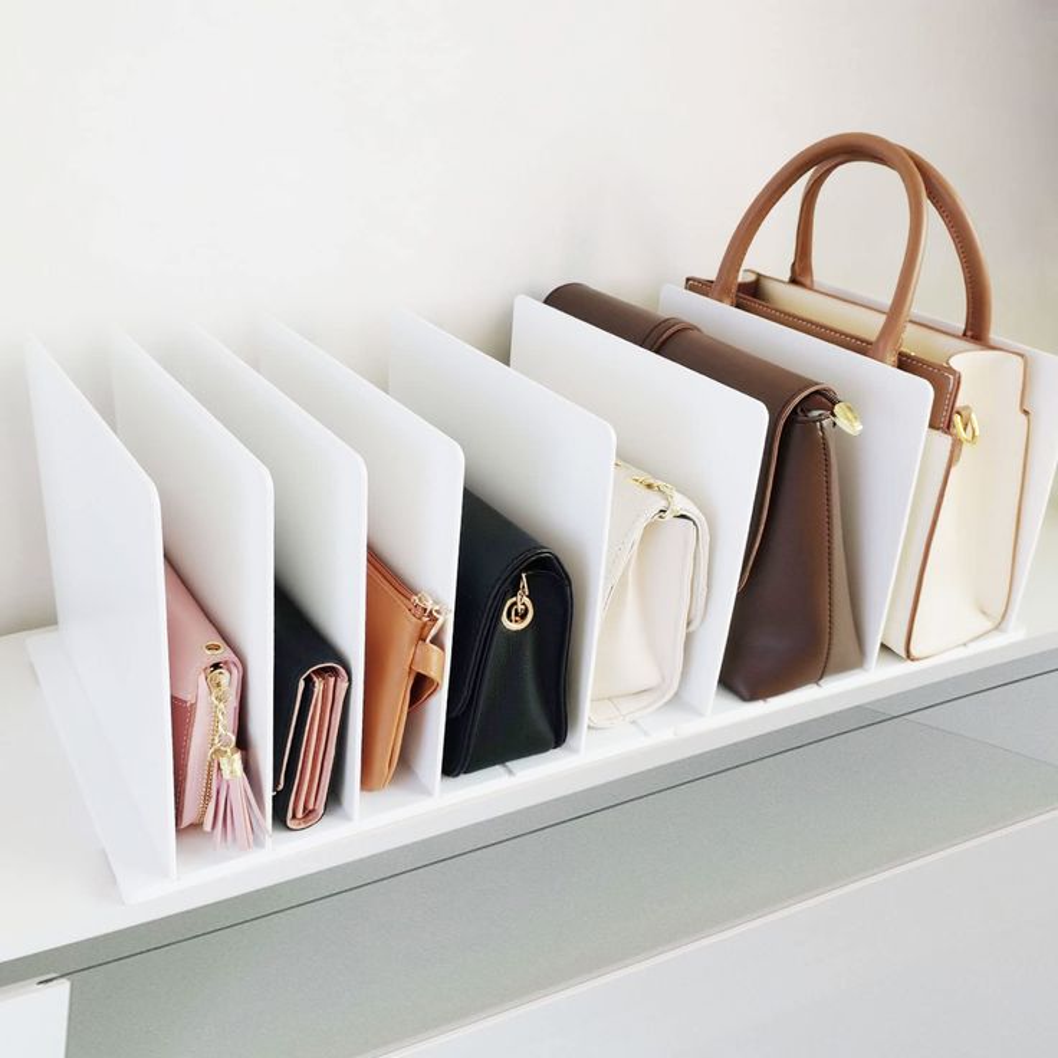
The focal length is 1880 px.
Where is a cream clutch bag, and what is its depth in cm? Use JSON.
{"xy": [646, 597], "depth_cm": 109.4}
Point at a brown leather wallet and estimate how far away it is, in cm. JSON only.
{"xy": [396, 669], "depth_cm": 99.4}
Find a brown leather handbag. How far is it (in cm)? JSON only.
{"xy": [785, 505], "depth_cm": 109.7}
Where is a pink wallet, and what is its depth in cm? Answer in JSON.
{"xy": [206, 723], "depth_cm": 97.0}
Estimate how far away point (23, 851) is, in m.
0.994
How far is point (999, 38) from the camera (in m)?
1.448
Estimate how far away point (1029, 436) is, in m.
1.182
